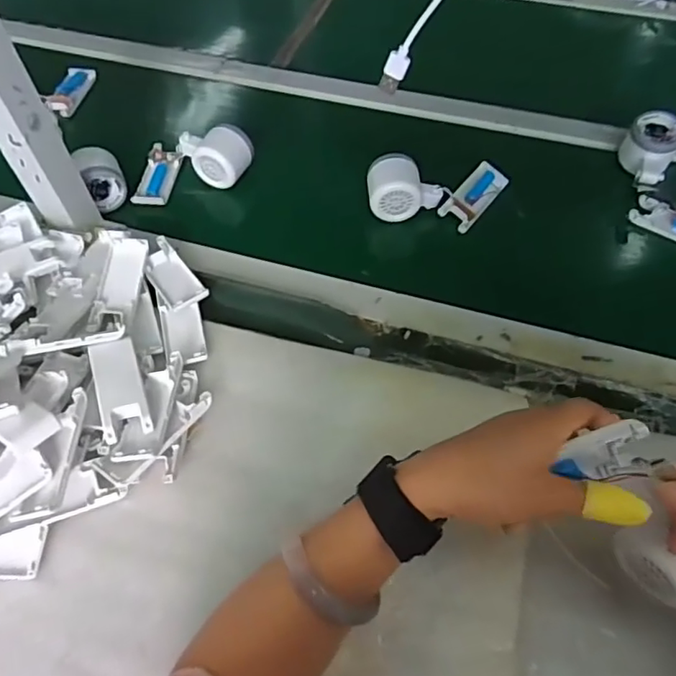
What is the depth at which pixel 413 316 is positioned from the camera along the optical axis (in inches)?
22.78

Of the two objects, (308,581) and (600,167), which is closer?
(308,581)

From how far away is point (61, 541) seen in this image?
1.467 feet

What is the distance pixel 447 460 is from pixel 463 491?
22mm

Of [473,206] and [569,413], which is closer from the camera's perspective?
[569,413]

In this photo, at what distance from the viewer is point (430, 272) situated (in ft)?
2.264

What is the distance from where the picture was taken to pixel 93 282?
561 mm

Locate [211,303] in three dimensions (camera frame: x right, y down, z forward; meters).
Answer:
(-0.127, -0.034, 0.576)

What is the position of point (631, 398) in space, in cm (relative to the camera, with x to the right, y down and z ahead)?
(26.4, 5.4, 51.3)

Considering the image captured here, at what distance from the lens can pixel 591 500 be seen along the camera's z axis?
326 mm

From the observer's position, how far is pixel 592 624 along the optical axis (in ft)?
1.369

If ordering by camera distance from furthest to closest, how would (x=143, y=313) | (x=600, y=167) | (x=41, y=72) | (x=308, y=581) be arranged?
(x=41, y=72)
(x=600, y=167)
(x=143, y=313)
(x=308, y=581)

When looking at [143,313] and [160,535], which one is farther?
[143,313]

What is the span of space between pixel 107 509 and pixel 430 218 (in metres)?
0.448

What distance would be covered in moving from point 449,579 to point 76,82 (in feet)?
2.588

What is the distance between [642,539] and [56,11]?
139.0 cm

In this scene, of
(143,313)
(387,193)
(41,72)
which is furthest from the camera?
(41,72)

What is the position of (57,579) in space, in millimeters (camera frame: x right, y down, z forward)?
(-214, 184, 435)

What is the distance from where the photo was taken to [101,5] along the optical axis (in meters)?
1.182

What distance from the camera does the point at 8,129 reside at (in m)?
0.518

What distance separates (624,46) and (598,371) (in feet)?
1.924

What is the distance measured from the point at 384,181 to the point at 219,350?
260mm

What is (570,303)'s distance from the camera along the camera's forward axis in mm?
833
